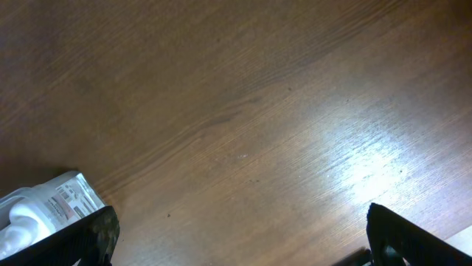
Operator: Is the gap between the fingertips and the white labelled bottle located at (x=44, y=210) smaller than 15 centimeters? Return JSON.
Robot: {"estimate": false}
